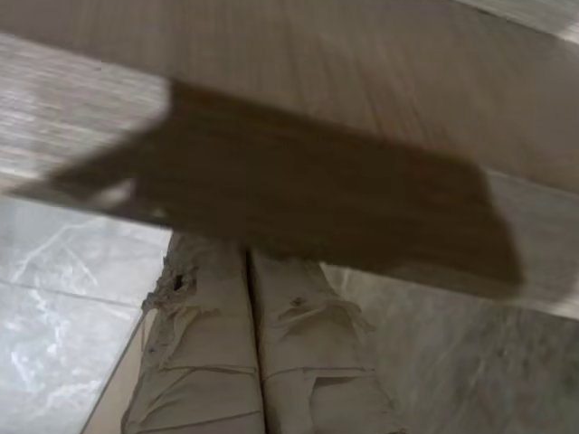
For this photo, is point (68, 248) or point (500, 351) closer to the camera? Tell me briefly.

point (500, 351)

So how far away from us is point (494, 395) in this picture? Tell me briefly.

Maybe 39.9 cm.

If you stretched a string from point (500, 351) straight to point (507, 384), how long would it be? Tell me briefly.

Best guess: 2.2 cm.

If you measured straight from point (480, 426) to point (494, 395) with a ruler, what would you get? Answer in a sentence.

It's about 2.3 cm.

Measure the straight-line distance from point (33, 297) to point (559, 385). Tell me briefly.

approx 65.6 cm

